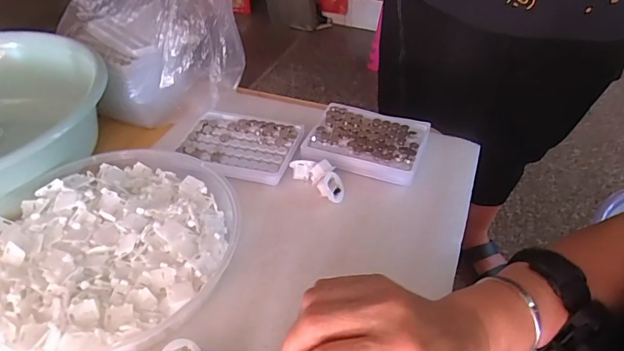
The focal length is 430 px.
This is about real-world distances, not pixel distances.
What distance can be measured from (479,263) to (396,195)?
838 millimetres

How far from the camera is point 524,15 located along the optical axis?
531mm

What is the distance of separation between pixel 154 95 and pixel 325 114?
0.199 meters

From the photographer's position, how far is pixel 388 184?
1.548ft

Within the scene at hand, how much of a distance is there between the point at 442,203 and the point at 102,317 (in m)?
0.331

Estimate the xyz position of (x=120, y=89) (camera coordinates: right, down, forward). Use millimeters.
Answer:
(-228, -102, 547)

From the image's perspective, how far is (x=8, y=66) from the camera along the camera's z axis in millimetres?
573

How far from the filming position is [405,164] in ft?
1.527

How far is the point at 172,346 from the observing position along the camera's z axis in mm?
331

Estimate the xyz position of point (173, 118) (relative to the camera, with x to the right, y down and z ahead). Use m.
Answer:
(-0.168, -0.069, 0.551)

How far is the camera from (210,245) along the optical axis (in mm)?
400

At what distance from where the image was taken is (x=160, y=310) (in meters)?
0.359

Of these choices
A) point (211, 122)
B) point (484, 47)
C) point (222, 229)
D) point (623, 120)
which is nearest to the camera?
point (222, 229)

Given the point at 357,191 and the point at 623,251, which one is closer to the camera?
the point at 623,251

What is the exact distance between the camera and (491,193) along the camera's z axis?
3.337 ft

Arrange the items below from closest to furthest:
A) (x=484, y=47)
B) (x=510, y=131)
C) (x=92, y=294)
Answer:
(x=92, y=294)
(x=484, y=47)
(x=510, y=131)

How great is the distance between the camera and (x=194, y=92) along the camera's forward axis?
535 millimetres

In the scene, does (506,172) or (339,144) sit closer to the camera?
(339,144)

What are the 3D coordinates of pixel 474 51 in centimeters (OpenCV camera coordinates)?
(23.7, -18.1, 62.0)

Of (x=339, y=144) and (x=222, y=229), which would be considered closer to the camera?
(x=222, y=229)

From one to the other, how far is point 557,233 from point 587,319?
1.233 metres

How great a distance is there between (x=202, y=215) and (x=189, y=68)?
0.182m

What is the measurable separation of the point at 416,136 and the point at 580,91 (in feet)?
1.426
